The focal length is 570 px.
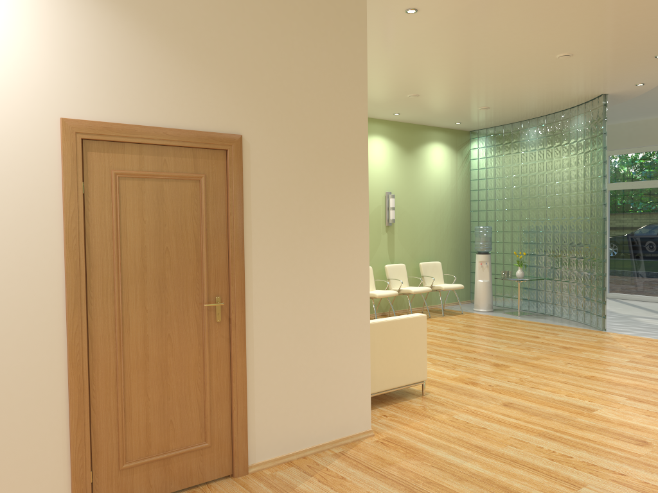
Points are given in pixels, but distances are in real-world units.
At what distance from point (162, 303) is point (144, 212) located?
53 cm

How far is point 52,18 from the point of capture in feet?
9.39

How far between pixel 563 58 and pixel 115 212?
5.15 meters

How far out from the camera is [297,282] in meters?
3.79

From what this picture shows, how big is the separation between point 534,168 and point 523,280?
1969 millimetres

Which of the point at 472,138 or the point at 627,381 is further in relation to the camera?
the point at 472,138

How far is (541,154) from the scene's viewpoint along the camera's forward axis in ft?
31.6

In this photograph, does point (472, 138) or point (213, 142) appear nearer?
point (213, 142)

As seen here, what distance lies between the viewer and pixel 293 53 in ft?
12.2

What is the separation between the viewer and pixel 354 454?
3.86 m

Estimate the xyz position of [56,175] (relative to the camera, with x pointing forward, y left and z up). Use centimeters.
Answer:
(289, 138, 36)

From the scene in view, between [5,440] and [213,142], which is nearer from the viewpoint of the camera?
[5,440]

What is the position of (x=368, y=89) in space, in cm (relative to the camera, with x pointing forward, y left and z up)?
(754, -52, 208)

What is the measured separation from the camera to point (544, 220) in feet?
31.5

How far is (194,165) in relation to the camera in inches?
132

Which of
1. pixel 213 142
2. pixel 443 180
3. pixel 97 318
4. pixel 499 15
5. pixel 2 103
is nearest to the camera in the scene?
pixel 2 103

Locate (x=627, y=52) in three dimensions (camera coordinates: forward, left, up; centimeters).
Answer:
(603, -316, 206)

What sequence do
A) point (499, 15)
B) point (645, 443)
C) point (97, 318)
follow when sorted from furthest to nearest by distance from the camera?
point (499, 15)
point (645, 443)
point (97, 318)

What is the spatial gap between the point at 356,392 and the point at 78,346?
1.98m

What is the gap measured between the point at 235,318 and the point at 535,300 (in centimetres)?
760

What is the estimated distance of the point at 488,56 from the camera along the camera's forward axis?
611 centimetres

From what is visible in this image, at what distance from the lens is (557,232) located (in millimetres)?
9323

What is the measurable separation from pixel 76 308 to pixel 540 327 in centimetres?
718
